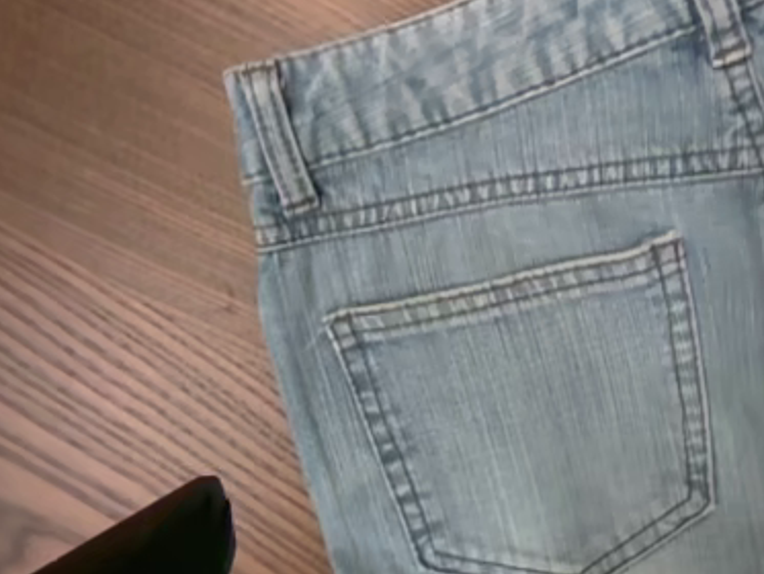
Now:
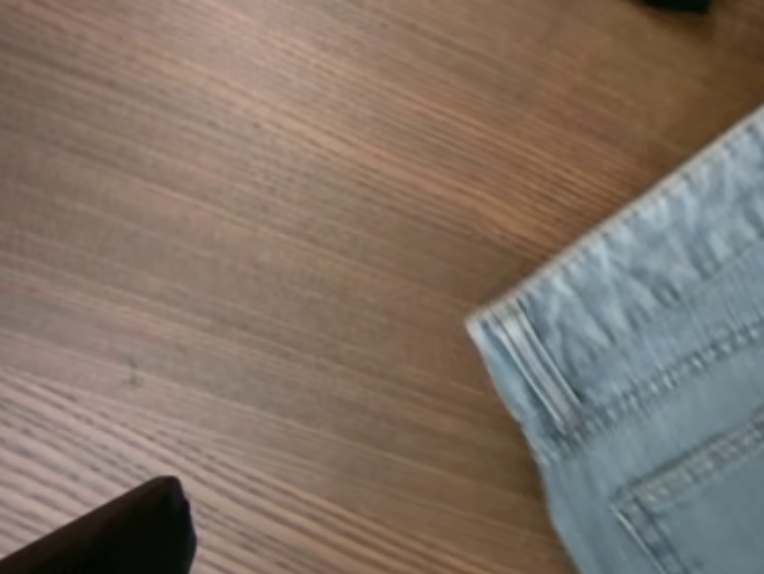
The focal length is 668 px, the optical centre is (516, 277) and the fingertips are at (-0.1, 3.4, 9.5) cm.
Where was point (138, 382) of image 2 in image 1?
[233, 310]
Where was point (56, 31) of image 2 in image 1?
out of view
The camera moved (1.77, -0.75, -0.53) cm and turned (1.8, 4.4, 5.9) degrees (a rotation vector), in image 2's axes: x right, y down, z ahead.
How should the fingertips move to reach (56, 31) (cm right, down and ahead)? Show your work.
Same point in image 1: out of view, so can't triangulate
Depth: about 23.4 cm
Right of the camera: about -16.4 cm
Down from the camera: about -8.7 cm
From the fingertips = (right, down, depth) - fingertips = (-16.4, -8.7, 23.4) - (-0.1, 3.4, 9.5) = (-16.3, -12.1, 13.9) cm
Between the fingers? no
